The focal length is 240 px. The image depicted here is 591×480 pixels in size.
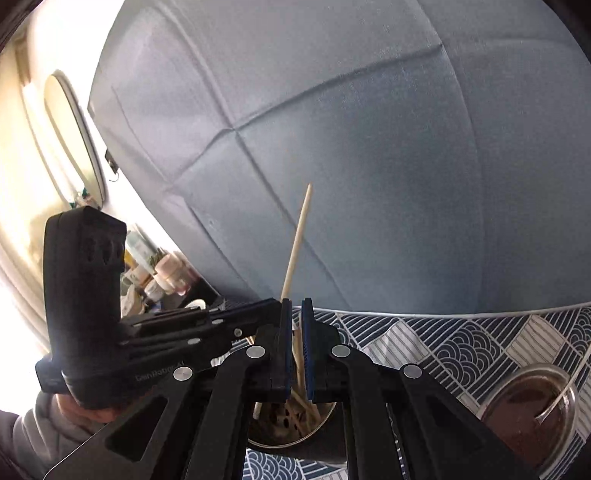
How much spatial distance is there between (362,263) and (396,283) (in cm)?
5.1

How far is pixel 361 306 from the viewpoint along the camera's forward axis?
1.098 ft

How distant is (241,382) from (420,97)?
0.190 m

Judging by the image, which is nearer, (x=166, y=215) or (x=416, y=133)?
(x=416, y=133)

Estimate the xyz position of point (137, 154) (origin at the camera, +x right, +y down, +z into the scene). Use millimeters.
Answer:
(-282, -157, 331)

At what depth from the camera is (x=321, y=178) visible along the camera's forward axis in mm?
215

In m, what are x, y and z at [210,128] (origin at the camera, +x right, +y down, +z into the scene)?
(-0.093, -0.125, 0.228)

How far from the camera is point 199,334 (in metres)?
0.114

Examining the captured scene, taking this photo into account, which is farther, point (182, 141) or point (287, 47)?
point (182, 141)

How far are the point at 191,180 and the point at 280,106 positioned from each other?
192mm

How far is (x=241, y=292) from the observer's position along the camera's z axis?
502 mm

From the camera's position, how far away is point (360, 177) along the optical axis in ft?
0.641

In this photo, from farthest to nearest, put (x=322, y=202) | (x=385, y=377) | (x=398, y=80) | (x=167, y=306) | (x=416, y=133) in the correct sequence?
(x=167, y=306) → (x=322, y=202) → (x=416, y=133) → (x=398, y=80) → (x=385, y=377)

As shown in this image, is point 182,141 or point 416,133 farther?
point 182,141

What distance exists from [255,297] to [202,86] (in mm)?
404

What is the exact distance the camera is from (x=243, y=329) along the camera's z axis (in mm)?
133

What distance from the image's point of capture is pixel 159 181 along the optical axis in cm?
35.4

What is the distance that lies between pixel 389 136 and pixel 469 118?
0.068 m

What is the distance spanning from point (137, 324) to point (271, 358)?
0.405 feet

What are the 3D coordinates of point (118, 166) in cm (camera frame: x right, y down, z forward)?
(-40.0, -17.1, 40.0)

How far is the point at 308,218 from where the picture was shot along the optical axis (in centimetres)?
25.8

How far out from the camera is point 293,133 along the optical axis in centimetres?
19.4

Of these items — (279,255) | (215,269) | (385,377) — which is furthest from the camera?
(215,269)
